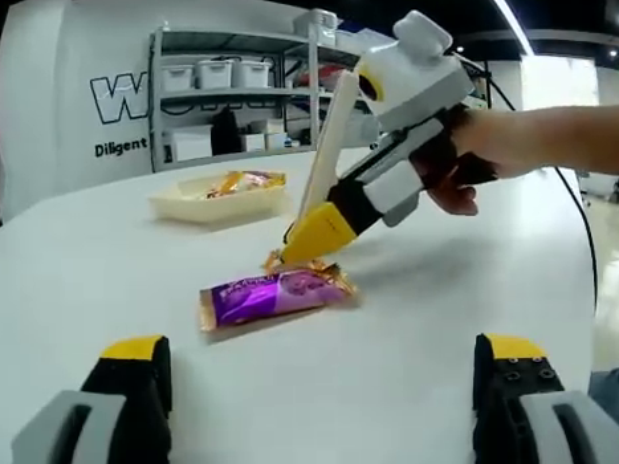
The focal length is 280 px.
[request] depth of the shallow cream container seen at (x=219, y=203) relative to the purple packet seen at (x=275, y=296), how much more
In cm, please.
[reply] 15.2 centimetres
[request] I'm checking: the white bench seen at (x=448, y=281) further than 7 centimetres from the camera? Reply YES or NO.
[reply] YES
[request] Let me know whether pixel (x=525, y=162) is farther from the camera than 8.3 centimetres. Reply YES or NO.
[reply] YES
[request] Range to pixel (x=529, y=116) (cm)?
[reply] 15.5 centimetres
[request] Please report the distance between the lens and pixel (x=172, y=154). In cm, please.
[reply] 203.9 centimetres
[request] Say the depth of pixel (x=513, y=350). In cm, please.
[reply] 7.9 centimetres
[request] I want to know how far pixel (x=438, y=399) is from the camera. In cm, please.
[reply] 9.1 centimetres
[request] whether pixel (x=477, y=276) is farther from the viewer than pixel (x=320, y=29)
Reply YES or NO.
[reply] NO
